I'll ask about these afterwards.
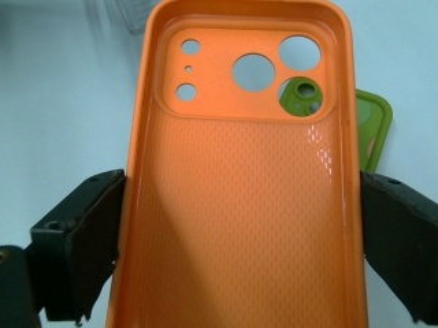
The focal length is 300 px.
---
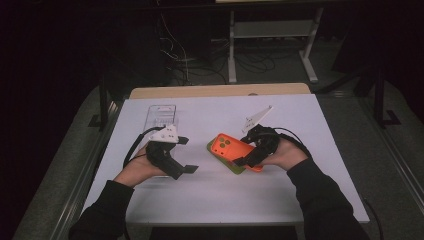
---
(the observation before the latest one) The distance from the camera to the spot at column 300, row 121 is 9.6 centimeters.
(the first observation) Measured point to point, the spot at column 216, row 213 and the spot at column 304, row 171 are 3.0 centimeters apart.
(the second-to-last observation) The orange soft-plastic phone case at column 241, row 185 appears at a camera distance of 9.2 centimeters.
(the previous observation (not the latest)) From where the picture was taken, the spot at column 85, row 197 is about 7.1 centimeters away.
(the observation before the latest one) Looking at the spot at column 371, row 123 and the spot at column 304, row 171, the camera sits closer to the spot at column 304, row 171.
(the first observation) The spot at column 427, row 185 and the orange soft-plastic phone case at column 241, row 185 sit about 17.0 centimeters from each other.
